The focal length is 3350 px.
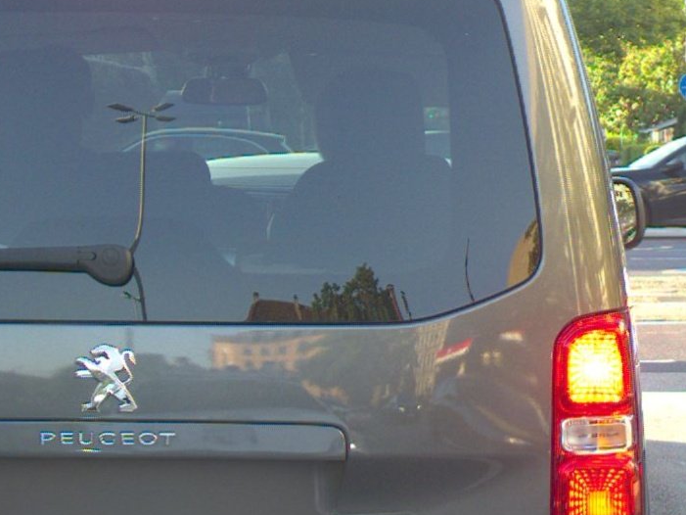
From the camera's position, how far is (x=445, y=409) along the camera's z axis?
5.50m

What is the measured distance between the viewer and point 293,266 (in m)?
5.50

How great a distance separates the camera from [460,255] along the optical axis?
5620 millimetres

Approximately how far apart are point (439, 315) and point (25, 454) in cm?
72

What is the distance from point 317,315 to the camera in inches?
216

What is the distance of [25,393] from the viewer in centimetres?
552

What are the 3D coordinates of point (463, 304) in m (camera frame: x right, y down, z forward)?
(0.20, 0.08, 5.54)

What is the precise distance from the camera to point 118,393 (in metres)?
5.43

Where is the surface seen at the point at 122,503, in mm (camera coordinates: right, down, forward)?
(-359, 398, 5477)

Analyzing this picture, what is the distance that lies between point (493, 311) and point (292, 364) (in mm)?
345

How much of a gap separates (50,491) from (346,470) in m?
0.49

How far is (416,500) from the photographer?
549 centimetres

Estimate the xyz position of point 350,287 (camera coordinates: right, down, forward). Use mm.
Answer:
(14, 49, 5523)

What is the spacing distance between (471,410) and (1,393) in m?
0.77

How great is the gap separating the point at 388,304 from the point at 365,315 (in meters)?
0.04

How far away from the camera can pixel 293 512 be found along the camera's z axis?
5503 millimetres

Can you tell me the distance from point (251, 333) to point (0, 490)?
486mm

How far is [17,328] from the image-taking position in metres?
5.52
